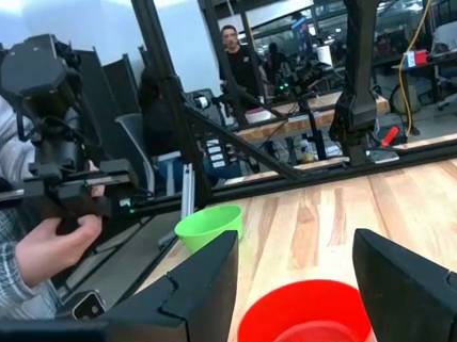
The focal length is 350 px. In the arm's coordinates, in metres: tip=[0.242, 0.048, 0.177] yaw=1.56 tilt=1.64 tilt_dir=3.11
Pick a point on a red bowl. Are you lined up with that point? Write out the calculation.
Red bowl: pixel (305, 341)
Spot straight below the gripper: below the picture
Error right in the picture ≈ -0.030 m
Error up in the picture ≈ 0.186 m
Picture right, in the arm's axes = (cos(yaw), sin(yaw)) = (cos(1.56), sin(1.56)) = (0.011, 1.000)
Picture up, in the arm's axes = (-sin(yaw), cos(yaw)) = (-1.000, 0.011)
Move = error right * picture right + error up * picture up = -0.030 * (0.011, 1.000) + 0.186 * (-1.000, 0.011) = (-0.186, -0.028) m
Target = tip + move = (0.242, 0.048) + (-0.186, -0.028) = (0.056, 0.020) m
Length of the move = sqrt((-0.186)^2 + (-0.028)^2) = 0.188 m
Lined up (within 0.02 m)? 0.188 >= 0.02, so no
